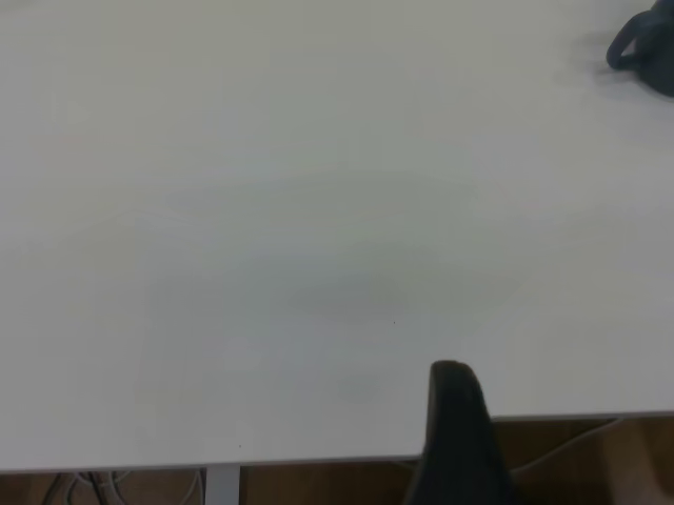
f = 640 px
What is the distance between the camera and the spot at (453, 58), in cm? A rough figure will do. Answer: Looks like 60 cm.
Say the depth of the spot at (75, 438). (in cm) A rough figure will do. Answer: 46 cm.
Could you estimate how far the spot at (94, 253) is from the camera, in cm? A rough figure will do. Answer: Looks like 52 cm.
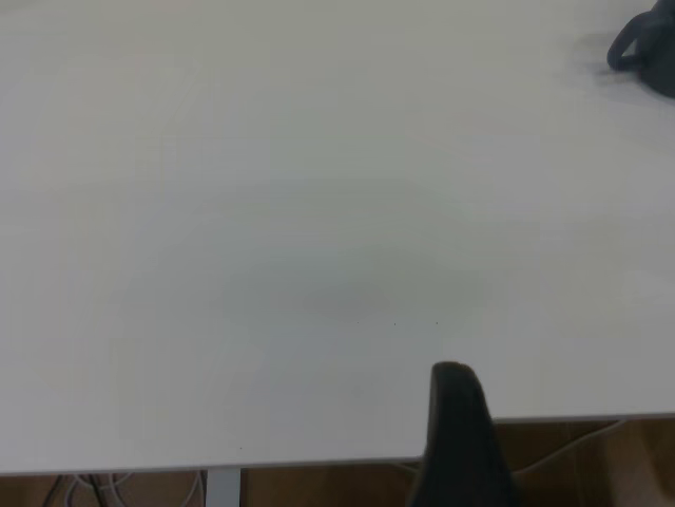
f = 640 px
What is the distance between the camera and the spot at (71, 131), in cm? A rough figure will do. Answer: Looks like 57 cm.
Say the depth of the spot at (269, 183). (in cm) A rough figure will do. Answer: 55 cm.
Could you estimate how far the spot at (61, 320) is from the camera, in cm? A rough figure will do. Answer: Looks like 50 cm.
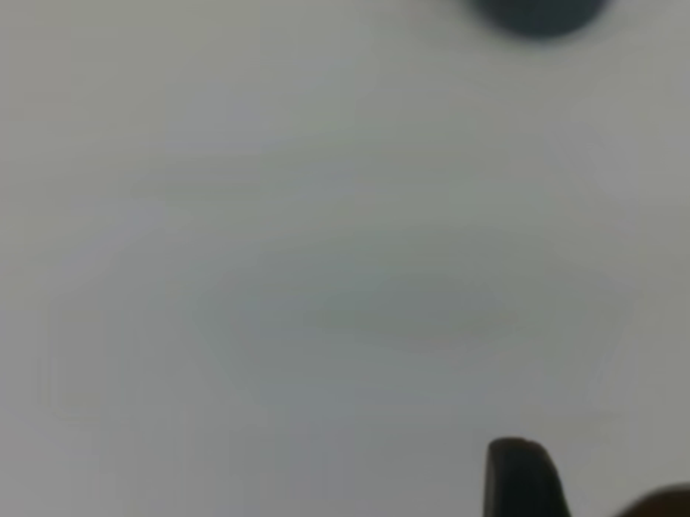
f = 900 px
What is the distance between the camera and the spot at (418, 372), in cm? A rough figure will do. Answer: Looks like 49 cm.
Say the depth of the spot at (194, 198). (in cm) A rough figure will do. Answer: 55 cm.
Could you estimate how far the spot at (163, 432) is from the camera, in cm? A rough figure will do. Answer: Looks like 49 cm.
